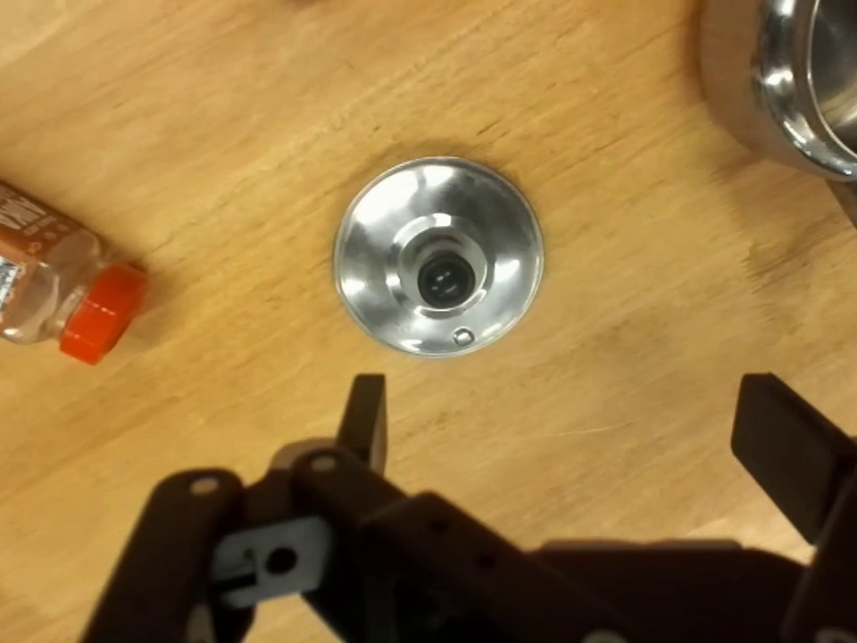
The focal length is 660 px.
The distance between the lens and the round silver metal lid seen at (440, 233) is 285 mm.
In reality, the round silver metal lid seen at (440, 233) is 94 mm wide.
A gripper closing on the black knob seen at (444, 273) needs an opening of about 24 mm.
